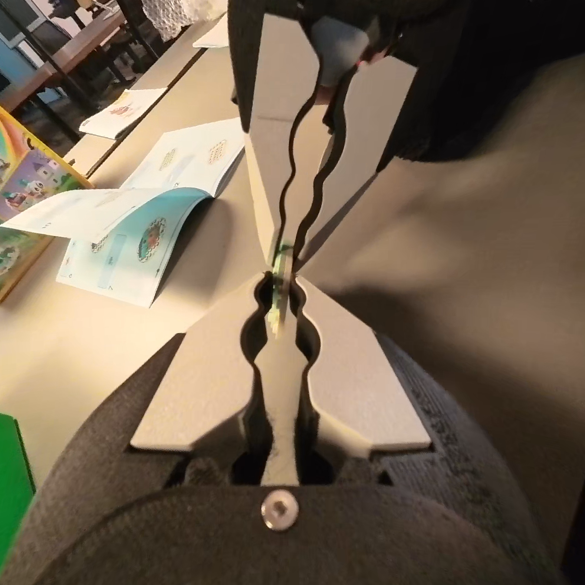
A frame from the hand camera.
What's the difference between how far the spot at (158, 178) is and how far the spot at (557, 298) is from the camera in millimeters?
Roughly 209 mm
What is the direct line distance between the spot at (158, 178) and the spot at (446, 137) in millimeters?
Roughly 295 mm
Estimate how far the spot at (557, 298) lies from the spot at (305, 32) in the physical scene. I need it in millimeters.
Roughly 157 mm
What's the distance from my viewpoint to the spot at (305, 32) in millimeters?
Roughly 125 mm
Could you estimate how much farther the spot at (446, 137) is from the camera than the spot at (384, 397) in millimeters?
Roughly 136 mm
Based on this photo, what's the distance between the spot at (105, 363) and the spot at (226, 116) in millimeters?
Roughly 313 mm
